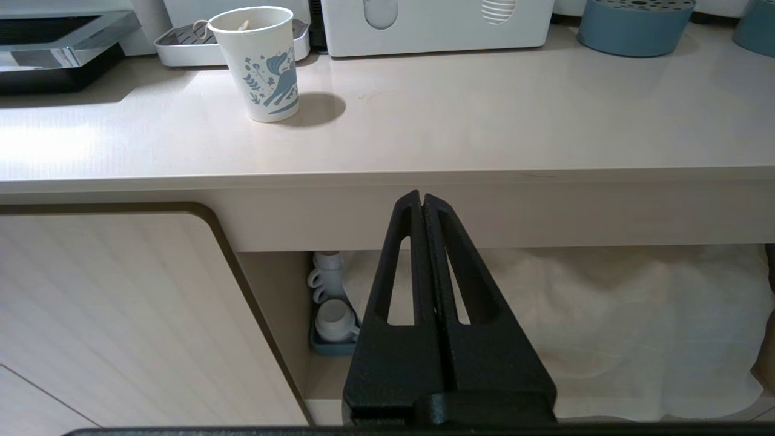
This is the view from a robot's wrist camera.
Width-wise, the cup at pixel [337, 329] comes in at 0.079 metres.
